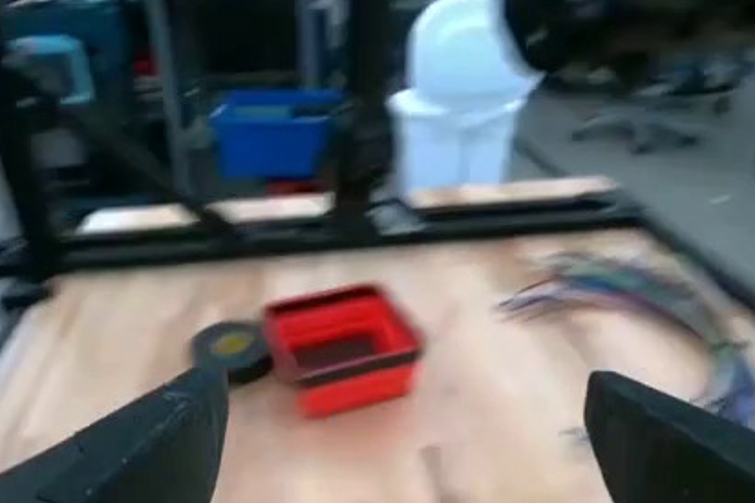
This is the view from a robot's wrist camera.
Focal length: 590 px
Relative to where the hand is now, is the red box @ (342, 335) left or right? left
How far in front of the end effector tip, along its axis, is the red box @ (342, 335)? roughly 0.40 m
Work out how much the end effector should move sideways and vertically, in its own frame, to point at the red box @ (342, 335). 0.02 m to the left and 0.18 m down
